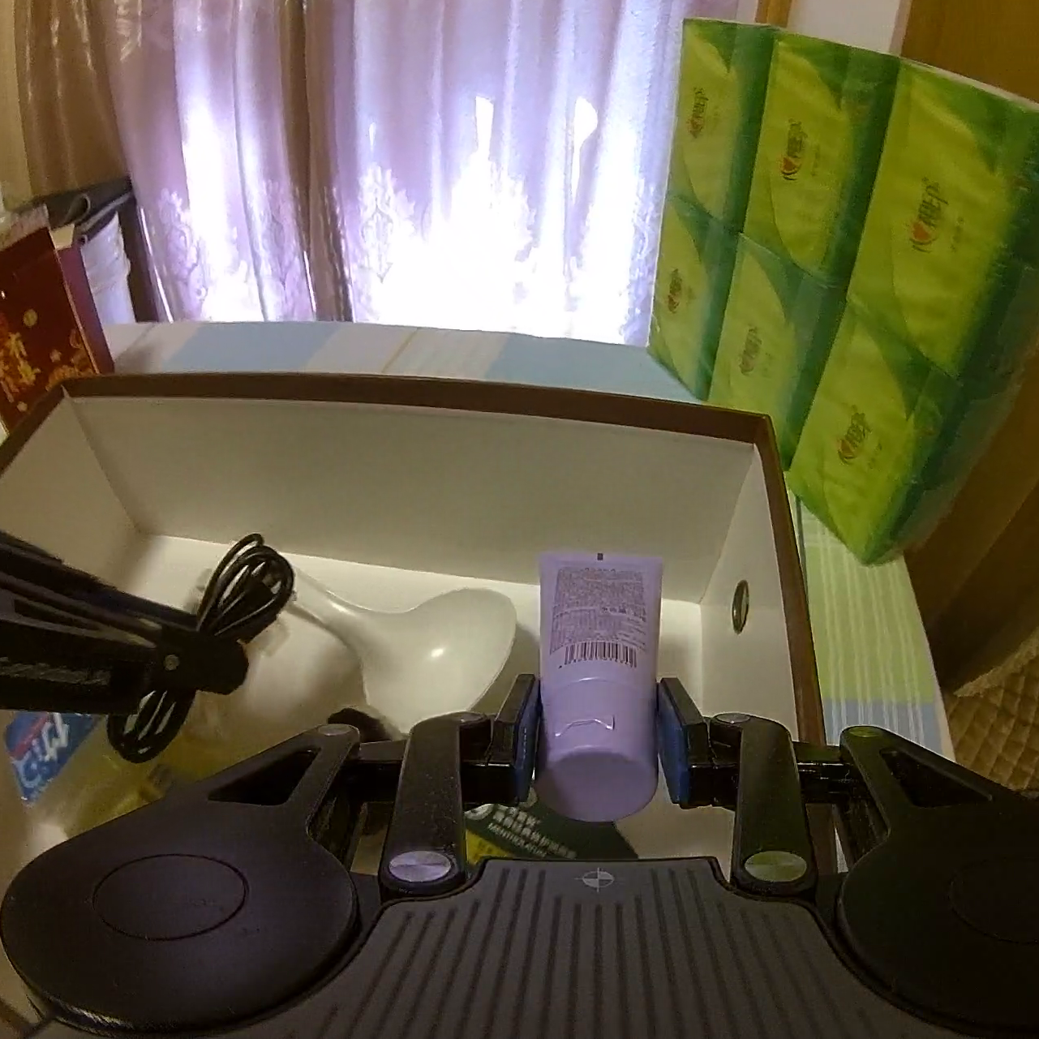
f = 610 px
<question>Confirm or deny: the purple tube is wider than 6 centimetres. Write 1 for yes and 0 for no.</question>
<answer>0</answer>
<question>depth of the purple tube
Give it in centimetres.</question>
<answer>Roughly 14.0 centimetres from the viewpoint.</answer>
